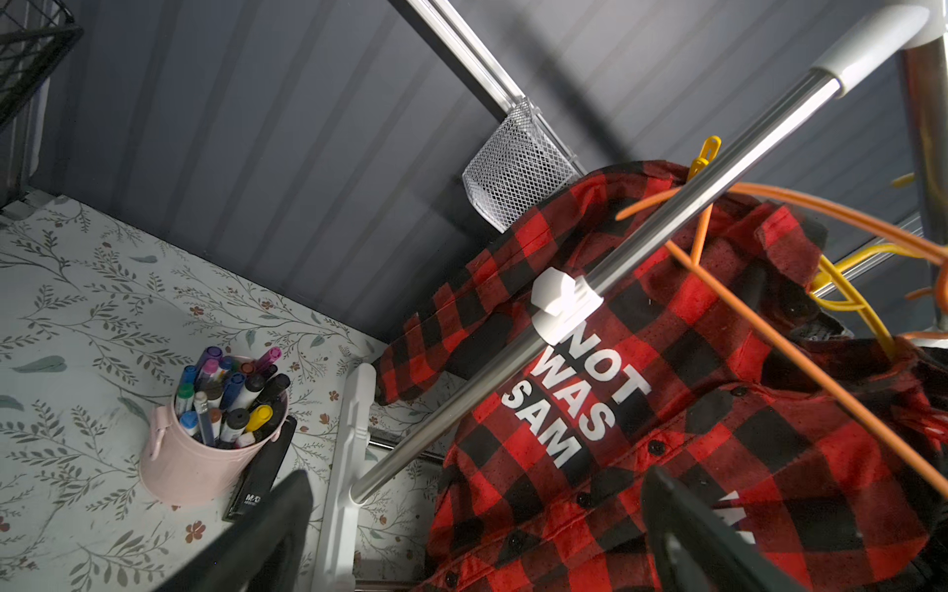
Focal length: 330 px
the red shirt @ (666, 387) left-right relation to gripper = right
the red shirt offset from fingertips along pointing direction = 17.9 cm
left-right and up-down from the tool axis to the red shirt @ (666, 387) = 18.1 cm to the right, 12.5 cm down
